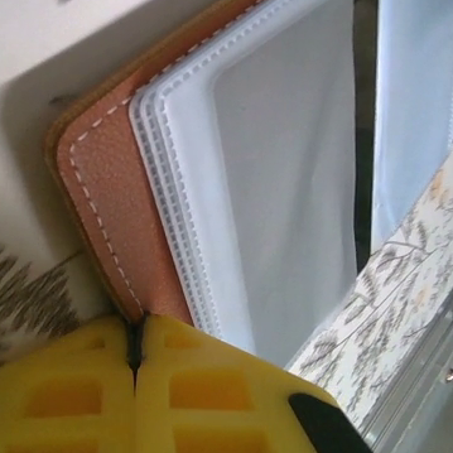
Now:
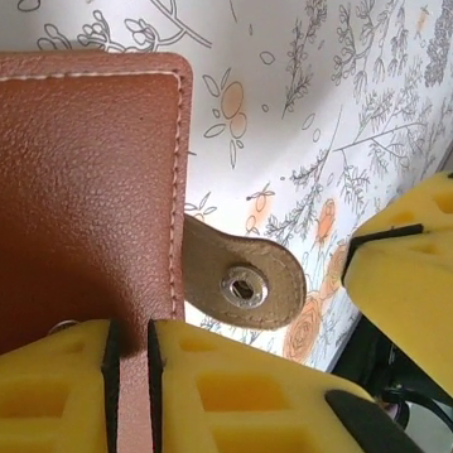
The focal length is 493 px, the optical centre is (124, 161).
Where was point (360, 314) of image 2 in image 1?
out of view
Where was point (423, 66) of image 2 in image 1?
out of view
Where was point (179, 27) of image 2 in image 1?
out of view
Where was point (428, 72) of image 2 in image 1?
out of view
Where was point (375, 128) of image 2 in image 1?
out of view
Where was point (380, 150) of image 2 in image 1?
out of view
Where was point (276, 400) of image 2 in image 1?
on the gripper
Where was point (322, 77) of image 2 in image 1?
out of view
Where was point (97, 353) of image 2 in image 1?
on the gripper
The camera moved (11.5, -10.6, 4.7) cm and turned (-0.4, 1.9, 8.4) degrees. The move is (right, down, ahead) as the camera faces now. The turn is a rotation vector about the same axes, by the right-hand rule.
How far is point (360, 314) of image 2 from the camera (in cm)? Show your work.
Match in image 1: out of view, so can't triangulate
Depth ≈ 30.2 cm
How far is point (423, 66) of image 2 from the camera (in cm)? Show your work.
Match in image 1: out of view, so can't triangulate
Depth ≈ 30.5 cm
